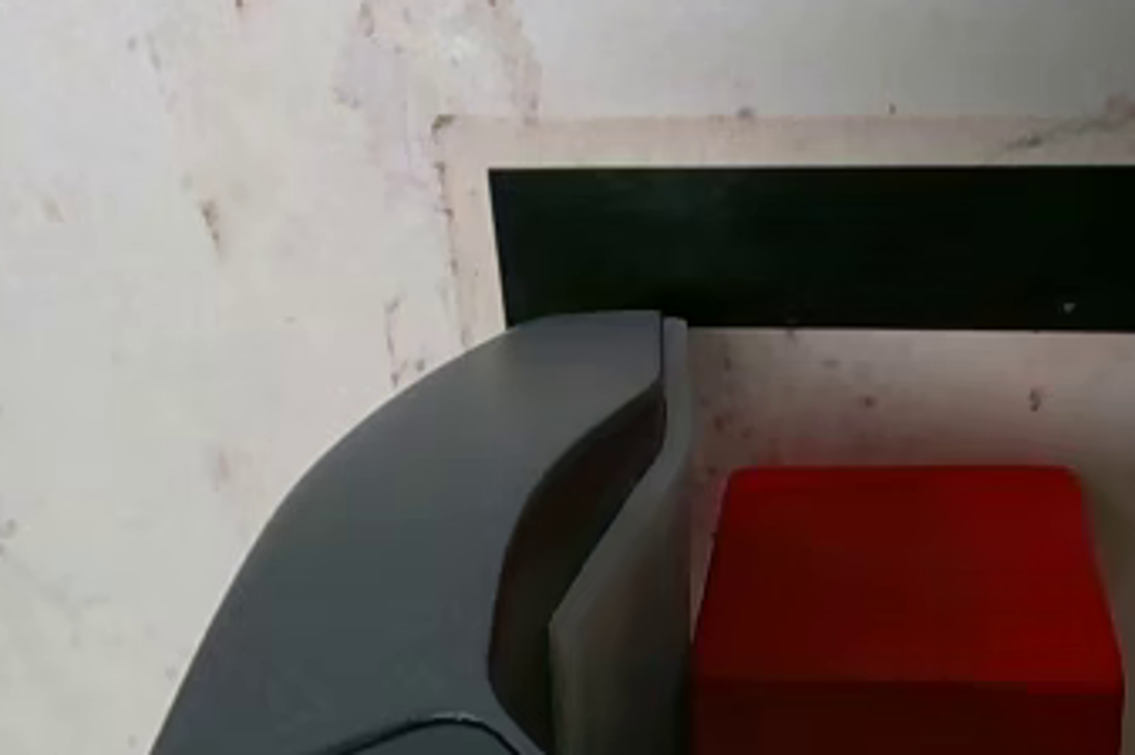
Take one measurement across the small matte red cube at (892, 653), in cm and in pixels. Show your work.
Real span: about 3.8 cm
Endpoints: (694, 656), (1115, 650)
Apparent span = sqrt((1115 - 694)^2 + (656 - 650)^2) = 421 px
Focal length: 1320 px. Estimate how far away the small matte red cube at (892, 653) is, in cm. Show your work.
Depth = focal length * real span / apparent span = 1320 * 3.8 / 421 = 11.9 cm
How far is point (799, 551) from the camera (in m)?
0.135
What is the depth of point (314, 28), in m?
0.137
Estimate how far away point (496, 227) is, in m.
0.145
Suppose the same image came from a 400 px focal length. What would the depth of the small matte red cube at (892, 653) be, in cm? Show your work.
Depth = focal length * real span / apparent span = 400 * 3.8 / 421 = 3.6 cm
